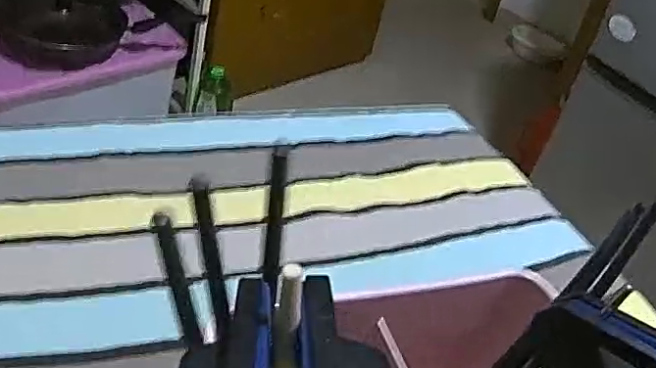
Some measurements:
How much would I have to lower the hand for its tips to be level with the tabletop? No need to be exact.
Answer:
approx. 183 millimeters
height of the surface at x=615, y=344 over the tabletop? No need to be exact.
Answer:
approx. 188 millimeters
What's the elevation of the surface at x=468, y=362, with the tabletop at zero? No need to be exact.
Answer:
approx. 74 millimeters
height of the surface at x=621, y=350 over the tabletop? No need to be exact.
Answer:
approx. 188 millimeters
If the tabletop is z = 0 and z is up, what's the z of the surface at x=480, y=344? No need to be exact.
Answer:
approx. 86 millimeters
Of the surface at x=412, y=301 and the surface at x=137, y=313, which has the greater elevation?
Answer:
the surface at x=412, y=301
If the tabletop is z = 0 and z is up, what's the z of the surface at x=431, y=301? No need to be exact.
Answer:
approx. 115 millimeters
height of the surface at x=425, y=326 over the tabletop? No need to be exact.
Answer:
approx. 102 millimeters
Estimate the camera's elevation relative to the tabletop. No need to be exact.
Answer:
approx. 279 millimeters
